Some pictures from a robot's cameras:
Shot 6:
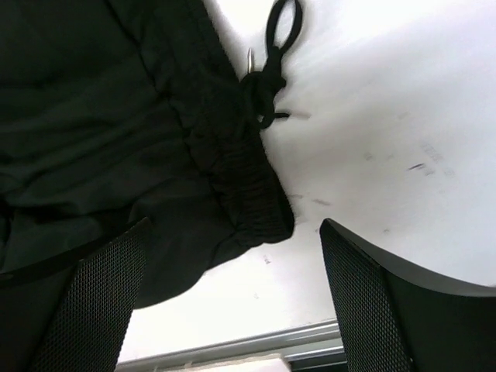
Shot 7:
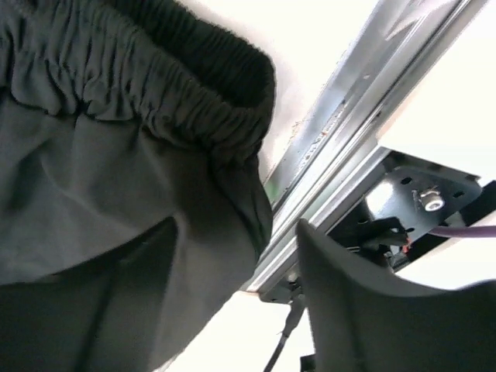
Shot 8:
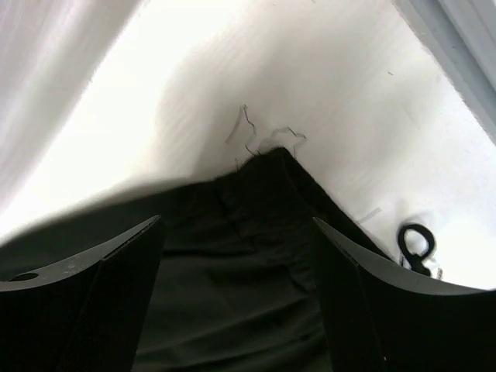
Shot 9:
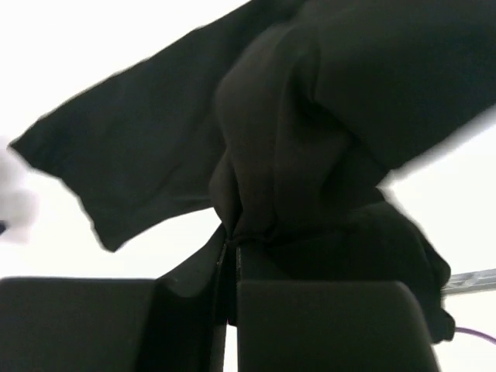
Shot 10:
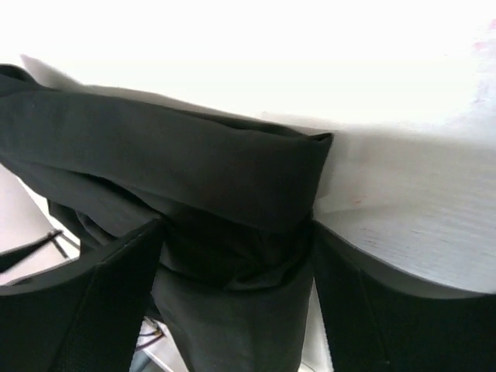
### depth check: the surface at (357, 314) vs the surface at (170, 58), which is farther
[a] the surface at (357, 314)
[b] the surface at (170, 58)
[b] the surface at (170, 58)

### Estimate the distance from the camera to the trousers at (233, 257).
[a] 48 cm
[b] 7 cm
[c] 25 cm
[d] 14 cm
[d] 14 cm

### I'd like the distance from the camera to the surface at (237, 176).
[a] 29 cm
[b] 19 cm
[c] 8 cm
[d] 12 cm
[d] 12 cm

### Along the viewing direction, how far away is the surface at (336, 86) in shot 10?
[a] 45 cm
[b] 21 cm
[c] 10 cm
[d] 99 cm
[c] 10 cm

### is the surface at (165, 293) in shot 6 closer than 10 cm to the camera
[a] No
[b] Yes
[a] No

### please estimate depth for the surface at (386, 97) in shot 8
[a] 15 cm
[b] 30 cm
[a] 15 cm

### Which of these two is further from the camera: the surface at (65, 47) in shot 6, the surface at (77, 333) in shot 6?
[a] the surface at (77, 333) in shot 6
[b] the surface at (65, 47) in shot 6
[b] the surface at (65, 47) in shot 6

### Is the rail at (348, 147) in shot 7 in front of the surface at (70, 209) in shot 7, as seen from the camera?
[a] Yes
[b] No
[b] No

